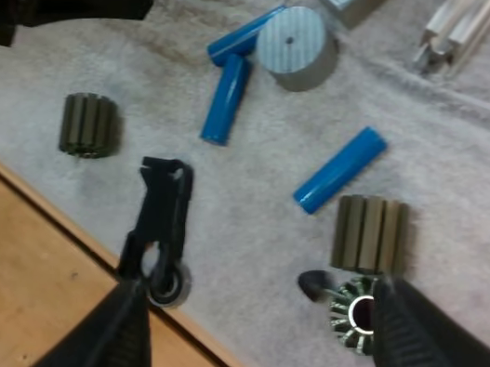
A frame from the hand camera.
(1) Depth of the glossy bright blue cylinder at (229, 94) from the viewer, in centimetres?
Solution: That's 40.1cm.
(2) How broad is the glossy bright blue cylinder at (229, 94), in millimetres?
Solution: The glossy bright blue cylinder at (229, 94): about 19mm.
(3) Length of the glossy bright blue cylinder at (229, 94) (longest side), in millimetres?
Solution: 66mm end to end.
